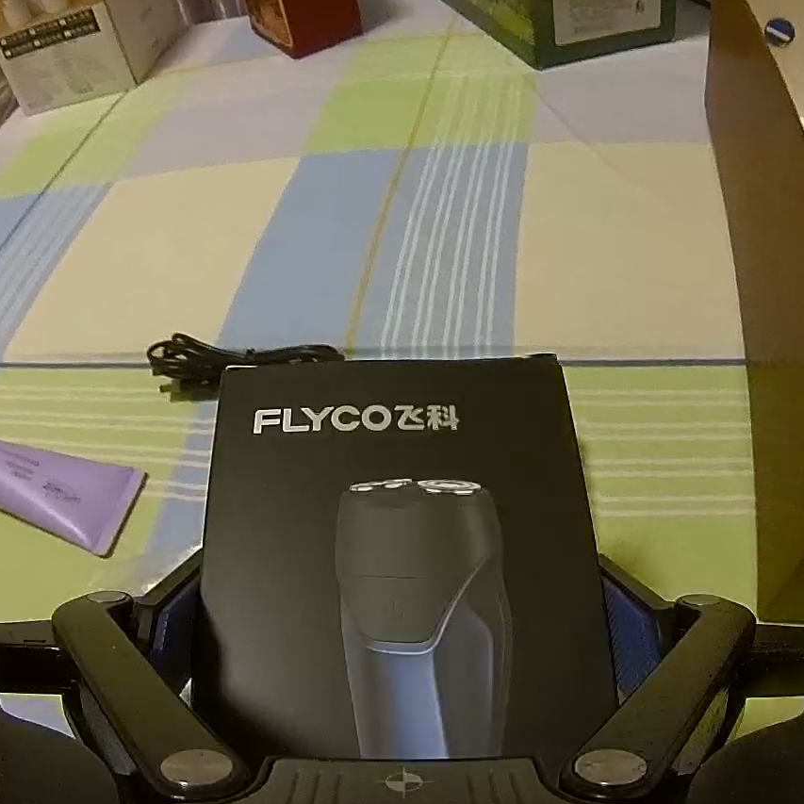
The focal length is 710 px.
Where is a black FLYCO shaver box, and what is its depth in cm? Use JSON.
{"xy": [395, 498], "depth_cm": 11.8}
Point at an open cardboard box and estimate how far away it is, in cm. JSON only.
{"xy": [780, 270], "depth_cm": 22.5}
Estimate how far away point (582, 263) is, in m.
0.336
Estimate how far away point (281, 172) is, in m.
0.428
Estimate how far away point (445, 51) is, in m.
0.501
